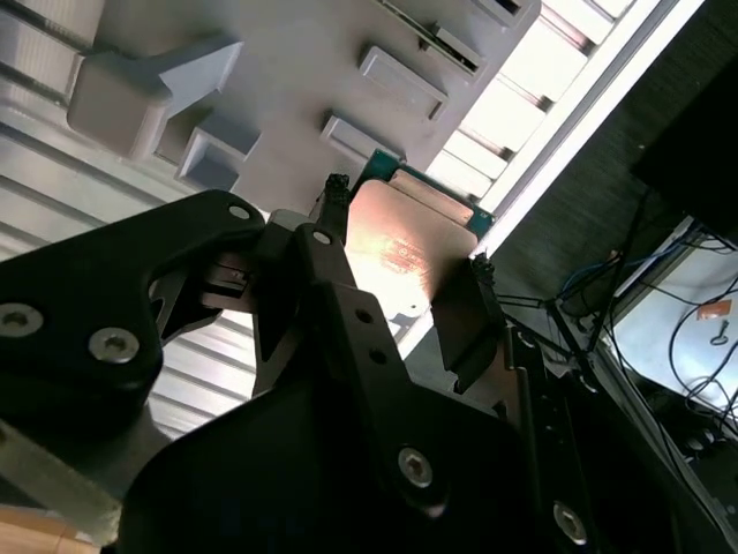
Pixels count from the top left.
From the viewpoint of this photo, the spot at pixel (524, 448) is 79 mm away.
The distance from the camera to the spot at pixel (318, 450) comes out to 67 mm.
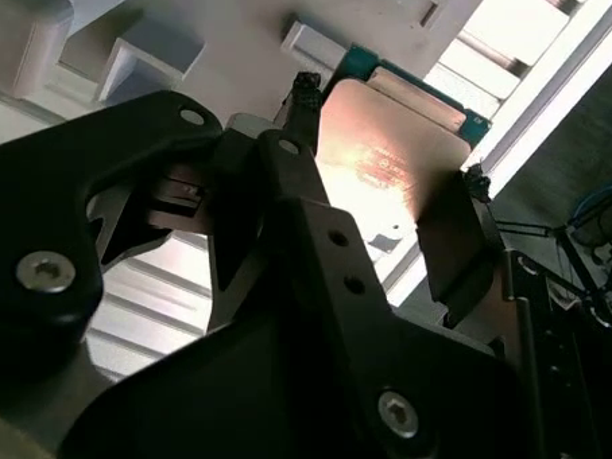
From the viewpoint of this photo, the spot at pixel (154, 139) is 96 mm away.
The distance from the camera to the spot at pixel (201, 34) comes out to 273 mm.
